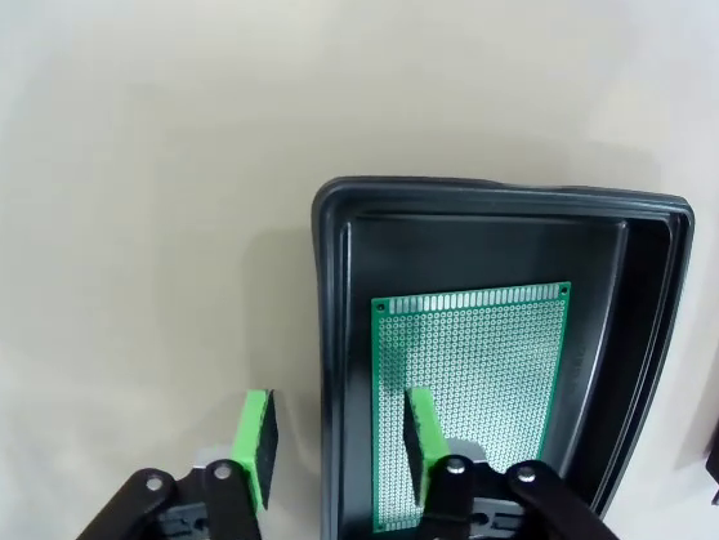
Question: What depth does the camera see point (452, 28) at (inches)? Round it. Leave out the unit.
Answer: 5

Question: When you look at this picture and think about how far things are from the camera, which would you say is nearer, point (628, 383) or point (549, 536)?
Answer: point (549, 536)

Question: How far away from the viewer does point (25, 102) sit (inches)? Round it. Leave out the unit.
Answer: 5

Question: Tell me how far into the scene point (713, 431) sits, measured from the camera. Answer in inches. Round it. Leave out the unit.
Answer: 9

Question: Calculate the distance from point (17, 190) to point (206, 340). Answer in inches. Round it. Leave out the unit.
Answer: 3

Question: point (206, 340) further than 3 inches from cam
(yes/no)
Answer: yes

Question: how far away is point (17, 190) from the camera in this shot
Answer in inches. Round it. Leave out the unit.
Answer: 5

Question: how far apart point (25, 102) and point (452, 28)
Answer in inches. Round it. Leave out the unit.
Answer: 6

